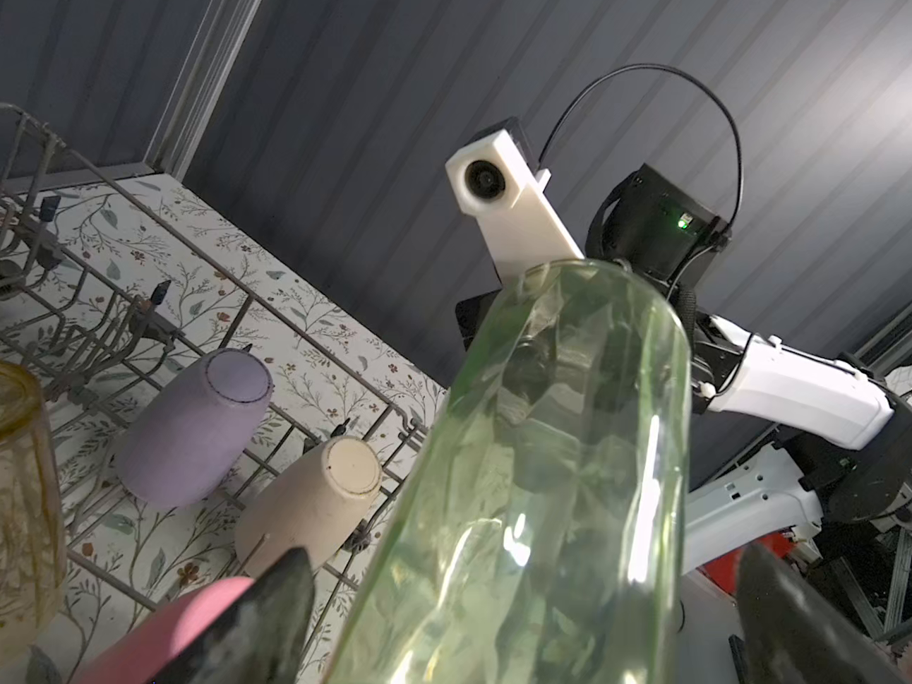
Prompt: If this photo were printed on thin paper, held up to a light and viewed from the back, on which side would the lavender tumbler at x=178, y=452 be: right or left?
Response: Right.

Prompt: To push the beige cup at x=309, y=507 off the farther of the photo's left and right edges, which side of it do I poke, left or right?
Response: Left.

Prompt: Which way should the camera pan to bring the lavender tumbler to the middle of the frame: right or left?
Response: Left.

